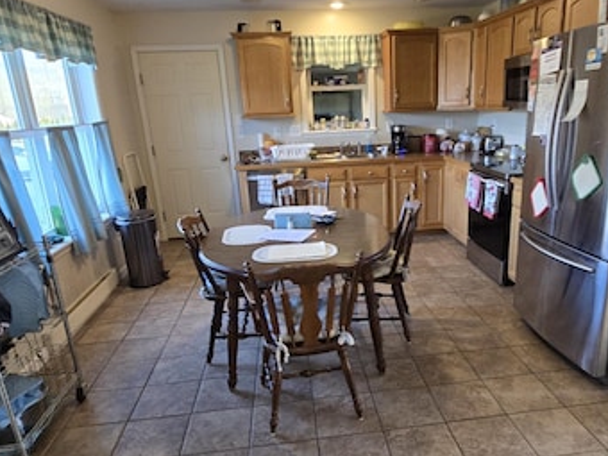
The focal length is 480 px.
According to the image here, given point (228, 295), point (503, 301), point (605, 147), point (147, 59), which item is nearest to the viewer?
point (605, 147)

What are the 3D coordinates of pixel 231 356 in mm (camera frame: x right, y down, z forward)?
(-361, 675, 2481)

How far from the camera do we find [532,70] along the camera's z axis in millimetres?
2696

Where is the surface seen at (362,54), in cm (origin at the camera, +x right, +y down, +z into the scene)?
(67, -187, 527)

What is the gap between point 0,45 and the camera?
2922 millimetres

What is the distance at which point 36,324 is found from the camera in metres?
2.16

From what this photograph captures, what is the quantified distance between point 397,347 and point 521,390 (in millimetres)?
756

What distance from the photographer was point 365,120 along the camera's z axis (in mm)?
5533

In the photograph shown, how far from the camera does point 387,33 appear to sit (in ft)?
16.5

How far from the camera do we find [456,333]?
289 cm

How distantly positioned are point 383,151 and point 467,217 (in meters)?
1.44

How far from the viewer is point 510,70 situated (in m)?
3.91

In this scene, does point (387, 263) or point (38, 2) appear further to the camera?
point (38, 2)

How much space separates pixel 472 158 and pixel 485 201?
1108 millimetres

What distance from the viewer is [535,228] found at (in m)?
2.69

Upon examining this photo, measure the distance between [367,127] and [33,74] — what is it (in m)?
3.27

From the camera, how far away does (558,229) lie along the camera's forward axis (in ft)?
8.02

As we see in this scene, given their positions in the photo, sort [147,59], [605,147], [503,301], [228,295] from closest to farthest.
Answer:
[605,147] < [228,295] < [503,301] < [147,59]

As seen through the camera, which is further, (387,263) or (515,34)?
(515,34)

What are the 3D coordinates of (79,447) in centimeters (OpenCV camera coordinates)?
(-98, 98, 217)

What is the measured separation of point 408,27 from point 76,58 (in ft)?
10.3

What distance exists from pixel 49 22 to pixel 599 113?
136 inches
